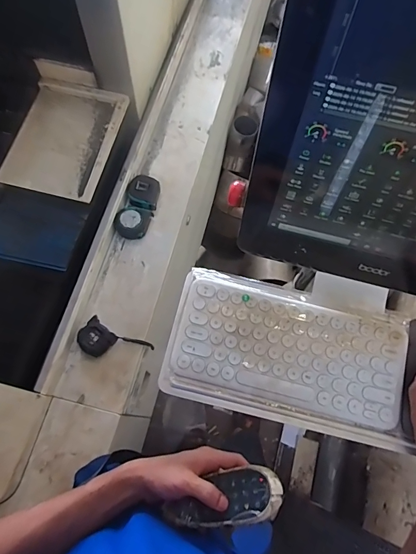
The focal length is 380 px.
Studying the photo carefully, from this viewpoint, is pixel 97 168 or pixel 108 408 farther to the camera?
pixel 97 168

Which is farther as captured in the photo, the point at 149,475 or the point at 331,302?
the point at 331,302

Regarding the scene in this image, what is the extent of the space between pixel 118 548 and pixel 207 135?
93.4 cm

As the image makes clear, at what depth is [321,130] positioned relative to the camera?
0.310 m

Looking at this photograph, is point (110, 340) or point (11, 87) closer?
point (110, 340)

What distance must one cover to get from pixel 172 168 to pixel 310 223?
2.163 ft

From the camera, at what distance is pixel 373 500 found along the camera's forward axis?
4.207 feet

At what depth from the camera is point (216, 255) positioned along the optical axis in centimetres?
173.6

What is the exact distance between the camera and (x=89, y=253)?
94.2cm

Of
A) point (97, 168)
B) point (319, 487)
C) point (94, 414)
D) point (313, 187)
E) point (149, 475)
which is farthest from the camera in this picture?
point (319, 487)

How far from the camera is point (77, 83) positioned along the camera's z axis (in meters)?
0.965

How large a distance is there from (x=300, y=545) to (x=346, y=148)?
4.551 ft

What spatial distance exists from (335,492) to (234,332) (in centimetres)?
117.7

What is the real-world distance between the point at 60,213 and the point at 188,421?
988 mm

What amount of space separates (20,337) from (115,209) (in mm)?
353

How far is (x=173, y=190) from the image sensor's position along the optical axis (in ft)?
3.161

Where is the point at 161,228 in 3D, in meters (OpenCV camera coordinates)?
(-0.111, -0.116, 0.920)

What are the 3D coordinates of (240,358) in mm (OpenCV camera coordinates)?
(41, 103, 481)

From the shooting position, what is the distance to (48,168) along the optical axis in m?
0.903

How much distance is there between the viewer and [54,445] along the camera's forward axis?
74.9cm

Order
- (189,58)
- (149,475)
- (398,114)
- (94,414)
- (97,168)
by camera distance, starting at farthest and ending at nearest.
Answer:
(189,58)
(97,168)
(94,414)
(149,475)
(398,114)

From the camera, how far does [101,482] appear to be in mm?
460

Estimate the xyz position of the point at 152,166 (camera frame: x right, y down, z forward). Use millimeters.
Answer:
(-146, -287, 993)
